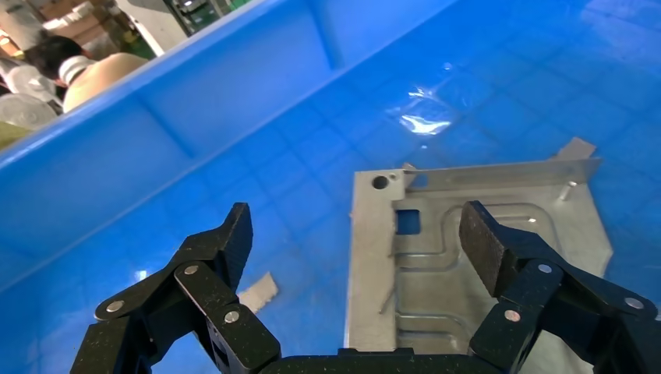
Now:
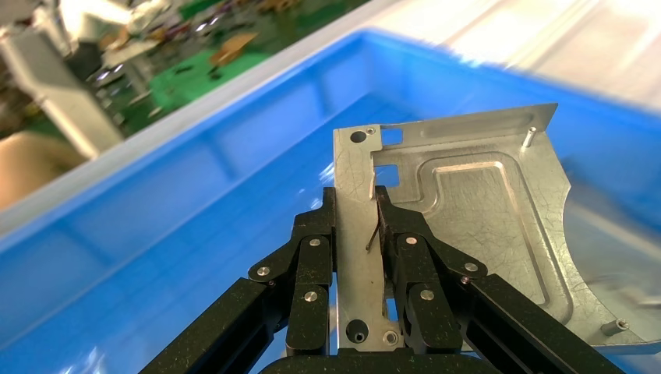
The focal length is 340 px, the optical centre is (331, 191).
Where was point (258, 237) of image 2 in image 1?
[350, 143]
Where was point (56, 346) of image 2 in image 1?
[130, 243]
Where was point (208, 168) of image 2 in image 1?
[293, 55]
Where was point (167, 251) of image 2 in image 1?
[243, 154]
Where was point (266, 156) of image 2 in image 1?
[361, 48]
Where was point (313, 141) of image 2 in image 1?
[422, 32]
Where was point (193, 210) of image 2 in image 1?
[273, 109]
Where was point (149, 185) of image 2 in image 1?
[224, 68]
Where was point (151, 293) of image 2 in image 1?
[225, 198]
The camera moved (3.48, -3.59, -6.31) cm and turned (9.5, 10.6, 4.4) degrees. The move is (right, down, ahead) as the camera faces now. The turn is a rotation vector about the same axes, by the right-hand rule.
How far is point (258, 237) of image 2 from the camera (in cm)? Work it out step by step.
In image 1: (350, 143)
Lens distortion: small
With the camera's turn undone = (350, 143) rotated by (-9.5, -10.6, -4.4) degrees = (285, 201)
Shift in y = 201 - 237 = -36 px
Pixels from centre = 201 - 191 = 10 px
Depth = (focal length × move down - pixels from centre × move ahead) / shift = (340 × (-3.59) - 10 × (-6.31)) / (-36) = (-1220.6 - (-63.1)) / (-36) = -1157.5 / (-36) = 32.2 cm
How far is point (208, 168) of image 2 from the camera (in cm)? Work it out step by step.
In image 1: (293, 55)
Lens distortion: small
With the camera's turn undone = (293, 55) rotated by (-9.5, -10.6, -4.4) degrees = (222, 118)
Shift in y = 118 - 168 = -50 px
Pixels from centre = 118 - 191 = -73 px
Depth = (focal length × move down - pixels from centre × move ahead) / shift = (340 × (-3.59) - (-73) × (-6.31)) / (-50) = (-1220.6 - 460.63) / (-50) = -1681.23 / (-50) = 33.6 cm
